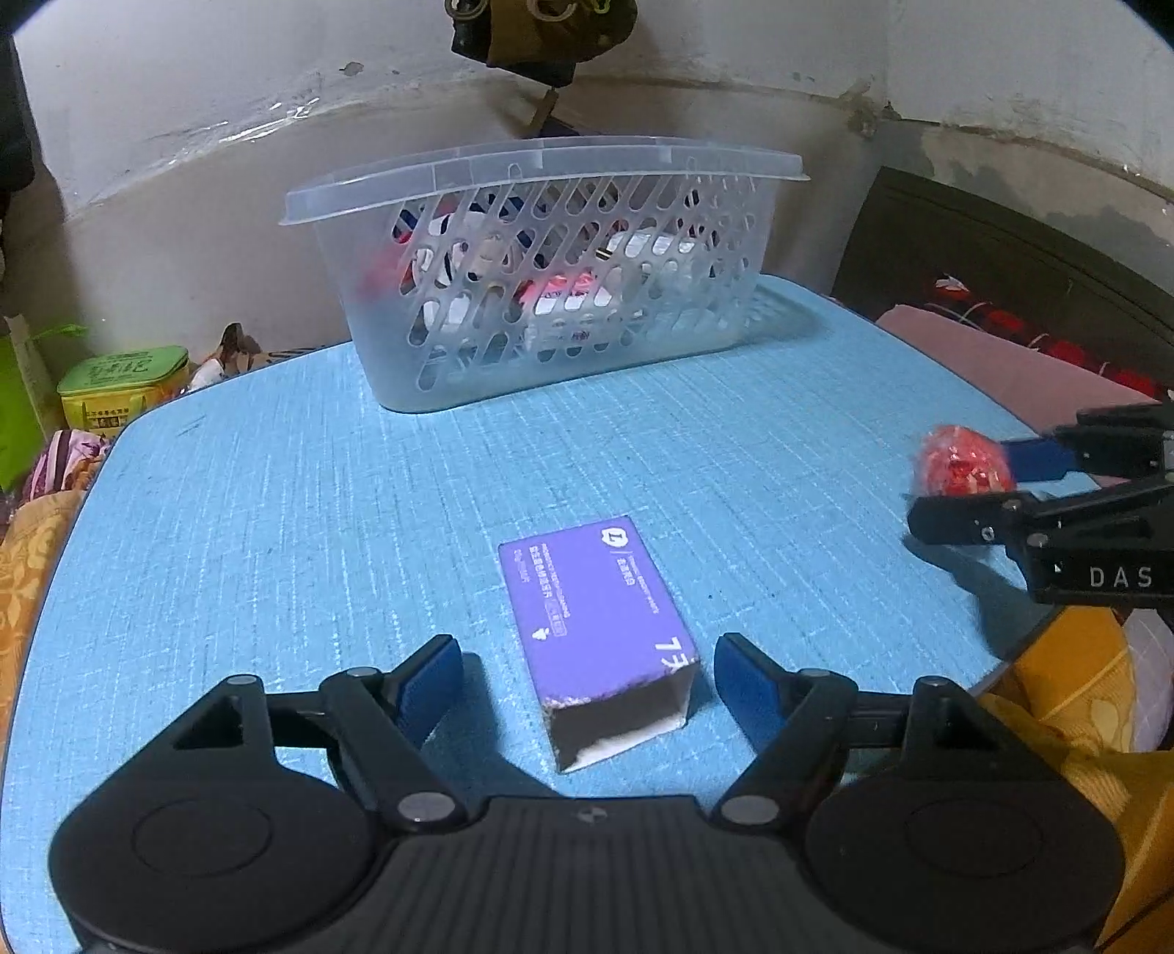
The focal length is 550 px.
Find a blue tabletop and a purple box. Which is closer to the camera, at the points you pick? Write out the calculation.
Blue tabletop: pixel (294, 514), depth ≈ 22.3 cm
Purple box: pixel (599, 624), depth ≈ 13.0 cm
Comparison: 13.0 < 22.3
Closer: purple box
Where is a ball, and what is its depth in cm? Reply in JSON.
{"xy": [962, 463], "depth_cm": 17.3}
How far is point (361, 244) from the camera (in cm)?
20.6
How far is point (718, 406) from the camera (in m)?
0.28
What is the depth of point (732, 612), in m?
0.18
